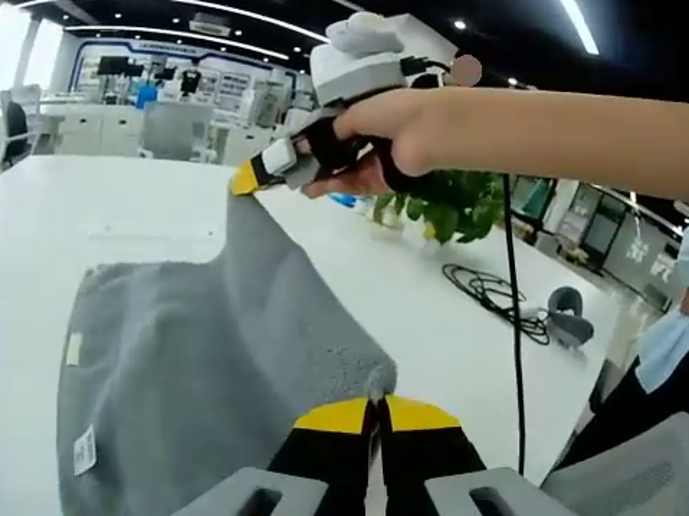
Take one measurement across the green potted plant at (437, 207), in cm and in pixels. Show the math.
True size ≈ 32.4 cm
Edge pixels: (374, 207), (502, 207)
Size in pixels = 502 − 374 = 128 px
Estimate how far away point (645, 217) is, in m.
4.725
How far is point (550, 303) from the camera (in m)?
0.657
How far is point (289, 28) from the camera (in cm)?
396.3
